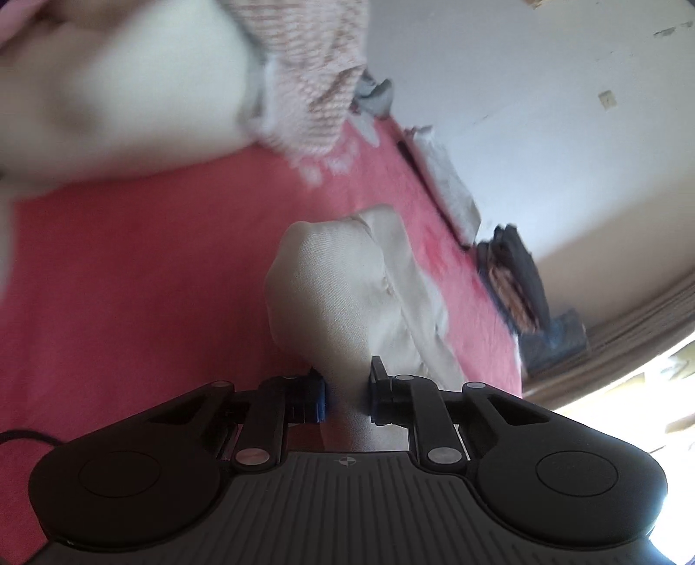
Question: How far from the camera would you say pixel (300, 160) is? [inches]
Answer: ~12.3 in

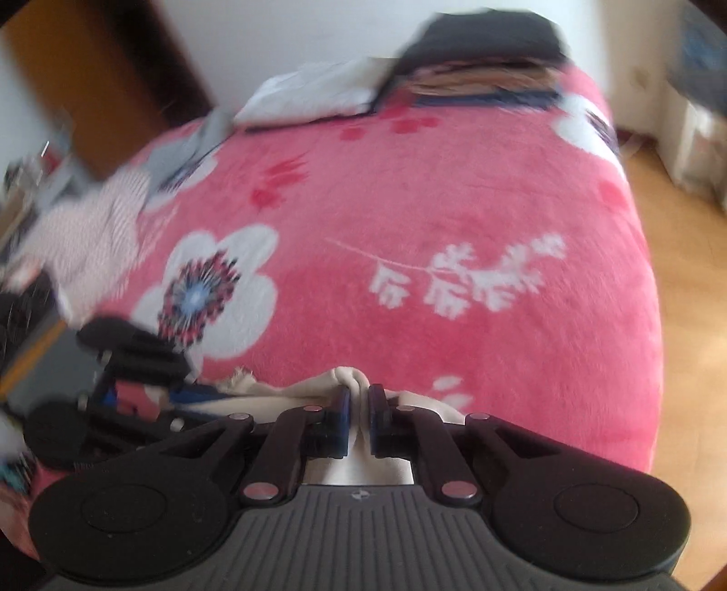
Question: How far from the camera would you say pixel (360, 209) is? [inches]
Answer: ~14.4 in

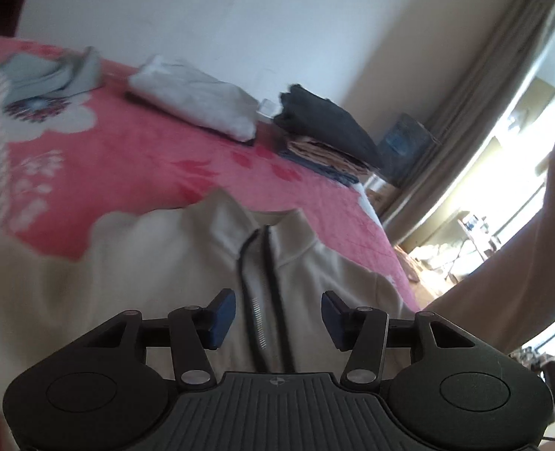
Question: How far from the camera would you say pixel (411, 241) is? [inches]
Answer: ~71.3 in

